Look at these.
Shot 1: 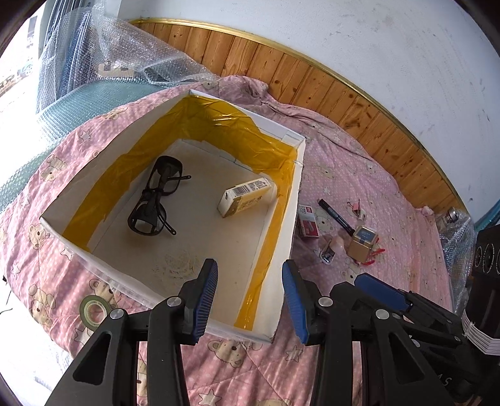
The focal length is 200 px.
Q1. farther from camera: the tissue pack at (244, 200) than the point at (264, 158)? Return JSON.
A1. {"estimate": false}

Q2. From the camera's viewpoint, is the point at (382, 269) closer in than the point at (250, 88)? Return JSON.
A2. {"estimate": true}

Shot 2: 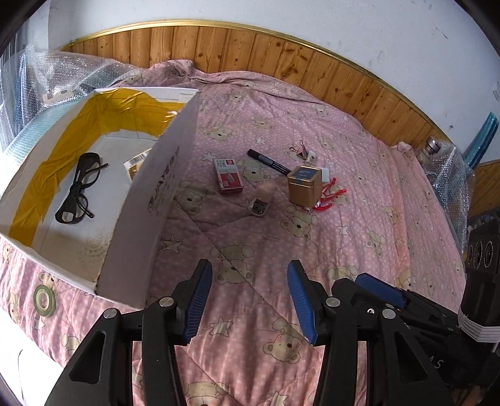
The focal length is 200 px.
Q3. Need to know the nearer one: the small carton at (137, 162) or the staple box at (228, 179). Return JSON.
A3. {"estimate": "small carton"}

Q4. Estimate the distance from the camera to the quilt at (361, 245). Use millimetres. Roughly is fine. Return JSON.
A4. {"estimate_mm": 314}

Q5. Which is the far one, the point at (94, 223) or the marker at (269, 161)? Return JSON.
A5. {"estimate": "marker at (269, 161)"}

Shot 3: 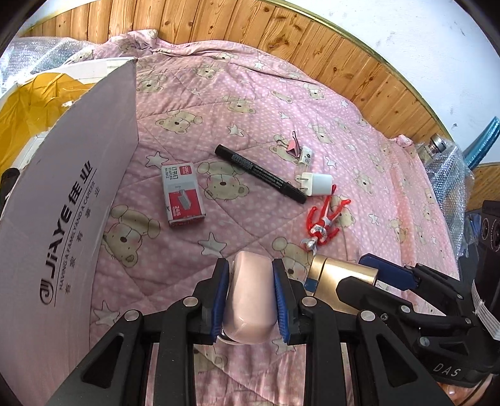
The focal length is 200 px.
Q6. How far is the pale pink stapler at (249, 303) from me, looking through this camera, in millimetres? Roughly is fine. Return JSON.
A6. {"estimate_mm": 85}

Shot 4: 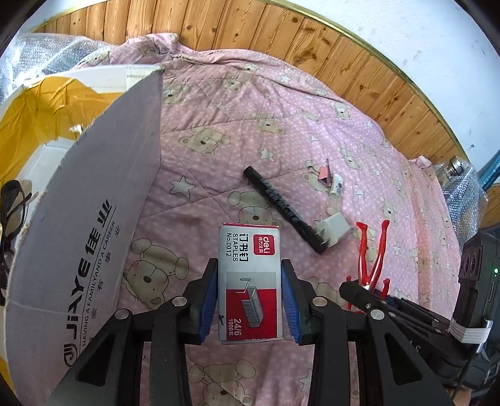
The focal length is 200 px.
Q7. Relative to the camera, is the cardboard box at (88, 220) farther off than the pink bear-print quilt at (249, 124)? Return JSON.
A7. {"estimate": false}

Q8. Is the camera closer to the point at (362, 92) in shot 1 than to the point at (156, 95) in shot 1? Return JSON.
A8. {"estimate": false}

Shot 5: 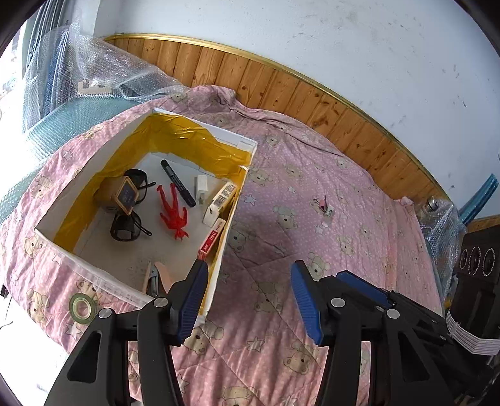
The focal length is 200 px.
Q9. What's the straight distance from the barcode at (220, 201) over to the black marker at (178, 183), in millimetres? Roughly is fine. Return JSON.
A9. {"estimate_mm": 108}

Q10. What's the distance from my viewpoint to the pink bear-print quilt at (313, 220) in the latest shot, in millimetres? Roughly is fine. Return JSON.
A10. {"estimate_mm": 453}

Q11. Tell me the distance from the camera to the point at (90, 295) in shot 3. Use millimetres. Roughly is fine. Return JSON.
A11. {"estimate_mm": 120}

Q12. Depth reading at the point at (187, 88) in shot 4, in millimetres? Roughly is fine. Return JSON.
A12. {"estimate_mm": 299}

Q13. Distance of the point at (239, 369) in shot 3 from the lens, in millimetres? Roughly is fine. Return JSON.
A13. {"estimate_mm": 132}

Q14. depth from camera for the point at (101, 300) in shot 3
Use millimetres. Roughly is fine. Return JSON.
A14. {"estimate_mm": 124}

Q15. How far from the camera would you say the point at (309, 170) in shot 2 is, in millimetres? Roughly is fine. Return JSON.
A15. {"estimate_mm": 320}

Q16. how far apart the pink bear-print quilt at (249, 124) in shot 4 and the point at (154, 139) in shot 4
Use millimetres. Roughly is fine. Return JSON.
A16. {"estimate_mm": 184}

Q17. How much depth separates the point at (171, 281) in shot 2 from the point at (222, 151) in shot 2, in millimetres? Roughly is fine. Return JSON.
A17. {"estimate_mm": 161}

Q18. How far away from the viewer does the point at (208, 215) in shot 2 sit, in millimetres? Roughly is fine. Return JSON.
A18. {"estimate_mm": 282}

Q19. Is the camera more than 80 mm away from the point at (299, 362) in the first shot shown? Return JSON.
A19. {"estimate": true}

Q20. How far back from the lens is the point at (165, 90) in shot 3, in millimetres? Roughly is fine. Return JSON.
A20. {"estimate_mm": 291}

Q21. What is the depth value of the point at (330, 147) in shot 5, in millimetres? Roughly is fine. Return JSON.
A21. {"estimate_mm": 670}

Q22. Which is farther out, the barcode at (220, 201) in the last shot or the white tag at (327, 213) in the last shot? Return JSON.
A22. {"estimate": "white tag"}

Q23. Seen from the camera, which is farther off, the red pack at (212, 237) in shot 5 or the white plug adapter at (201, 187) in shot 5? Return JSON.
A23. {"estimate": "white plug adapter"}

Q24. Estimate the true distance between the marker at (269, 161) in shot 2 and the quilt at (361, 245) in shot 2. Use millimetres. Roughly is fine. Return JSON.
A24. {"estimate_mm": 237}

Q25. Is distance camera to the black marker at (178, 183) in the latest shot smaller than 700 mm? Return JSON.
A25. {"estimate": true}

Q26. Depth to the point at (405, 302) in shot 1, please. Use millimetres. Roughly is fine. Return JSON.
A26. {"estimate_mm": 115}

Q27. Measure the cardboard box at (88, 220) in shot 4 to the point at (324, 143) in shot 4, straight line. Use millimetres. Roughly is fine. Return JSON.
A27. {"estimate_mm": 379}

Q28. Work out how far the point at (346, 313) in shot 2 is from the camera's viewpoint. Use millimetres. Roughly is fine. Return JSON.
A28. {"estimate_mm": 64}

